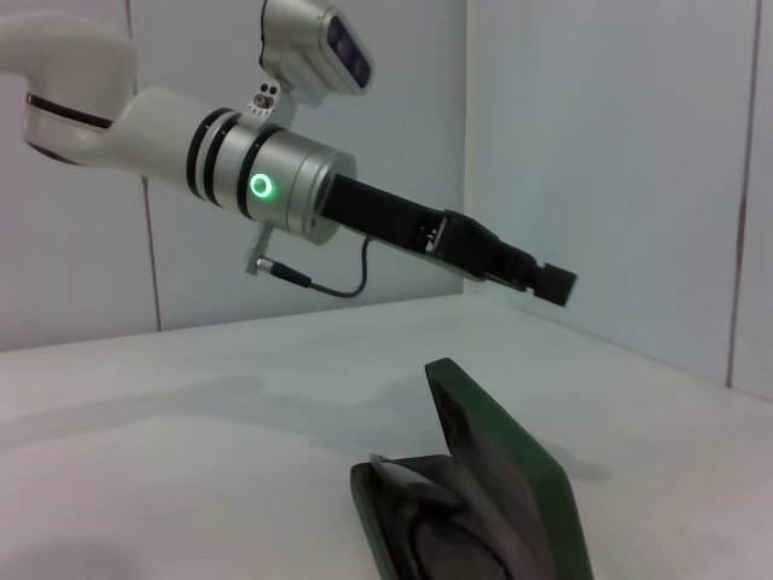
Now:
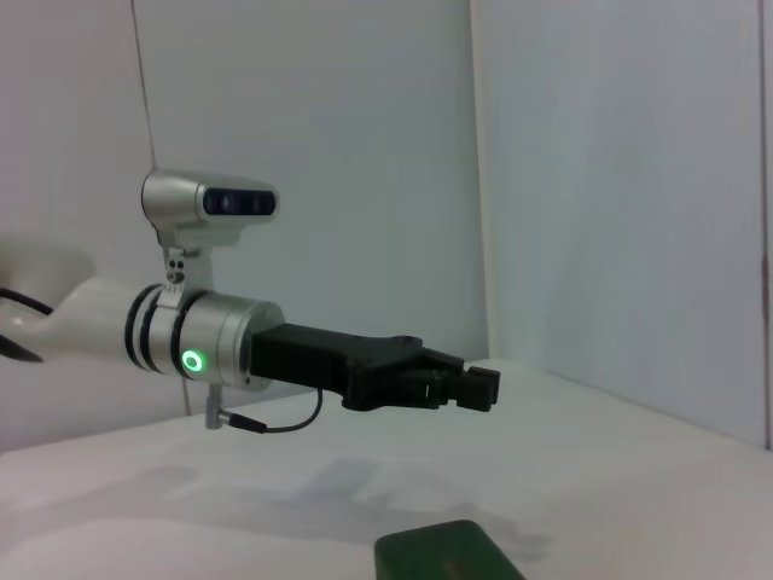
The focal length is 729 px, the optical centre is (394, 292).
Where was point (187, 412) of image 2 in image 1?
[159, 328]
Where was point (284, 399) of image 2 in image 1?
[257, 321]
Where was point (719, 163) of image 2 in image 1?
[707, 100]
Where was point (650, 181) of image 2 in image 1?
[637, 117]
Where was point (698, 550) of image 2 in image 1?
[658, 470]
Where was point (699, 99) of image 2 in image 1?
[693, 34]
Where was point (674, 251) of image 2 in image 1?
[655, 189]
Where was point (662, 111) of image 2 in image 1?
[655, 45]
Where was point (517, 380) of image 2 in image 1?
[489, 314]
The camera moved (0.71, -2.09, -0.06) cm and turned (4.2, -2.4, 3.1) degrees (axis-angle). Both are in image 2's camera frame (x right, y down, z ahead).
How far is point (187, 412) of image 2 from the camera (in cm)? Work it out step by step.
In image 1: (159, 328)
Lens distortion: small
Corrected for the turn = (159, 328) rotated by (-4.2, 2.4, -3.1) degrees = (194, 393)
Shift in y = 393 − 412 = -19 px
Pixels from centre = 393 − 292 = 101 px
Depth = (focal length × move down − pixels from centre × move ahead) / shift = (729 × (-2.09) − 101 × (-0.06)) / (-19) = (-1523.61 − (-6.06)) / (-19) = -1517.55 / (-19) = 79.9 cm
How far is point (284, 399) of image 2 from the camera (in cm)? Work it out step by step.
In image 1: (257, 321)
Lens distortion: small
Corrected for the turn = (257, 321) rotated by (-4.2, 2.4, -3.1) degrees = (291, 381)
Shift in y = 381 − 399 = -18 px
Pixels from centre = 381 − 292 = 89 px
Depth = (focal length × move down − pixels from centre × move ahead) / shift = (729 × (-2.09) − 89 × (-0.06)) / (-18) = (-1523.61 − (-5.34)) / (-18) = -1518.27 / (-18) = 84.3 cm
